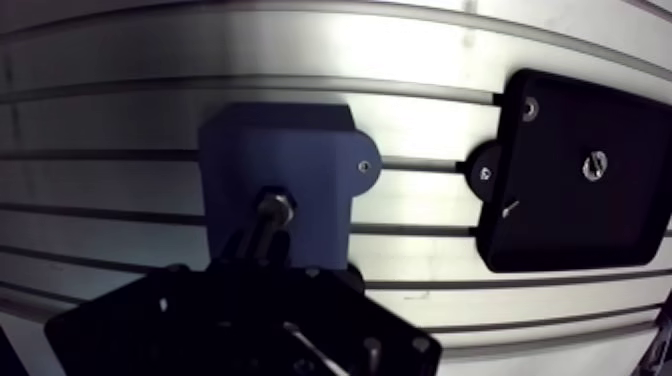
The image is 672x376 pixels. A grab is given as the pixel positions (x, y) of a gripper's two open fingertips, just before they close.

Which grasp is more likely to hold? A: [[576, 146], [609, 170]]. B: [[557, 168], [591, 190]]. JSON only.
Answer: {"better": "A", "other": "slips"}

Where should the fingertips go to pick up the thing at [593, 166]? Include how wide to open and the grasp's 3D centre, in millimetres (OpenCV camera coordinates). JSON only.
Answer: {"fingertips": [[575, 152], [606, 174]], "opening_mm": 42, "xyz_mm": [202, -27, 247]}

